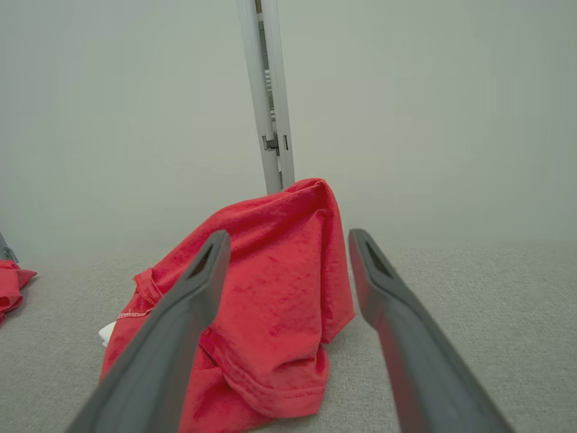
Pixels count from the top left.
[request] How far is pixel x=32, y=19 beyond pixel x=539, y=316 as seen from the camera?
[reply] 39.0 centimeters
[request] How far is pixel x=490, y=77 beyond pixel x=172, y=338 as seen from the camera?
[reply] 52.1 centimeters
[request] How far is pixel x=574, y=315 beyond pixel x=265, y=293 as seen from the camera?
[reply] 4.0 centimeters
[request] How far away does pixel x=8, y=251 sit from the point where this was shot?
[reply] 99.6 centimeters
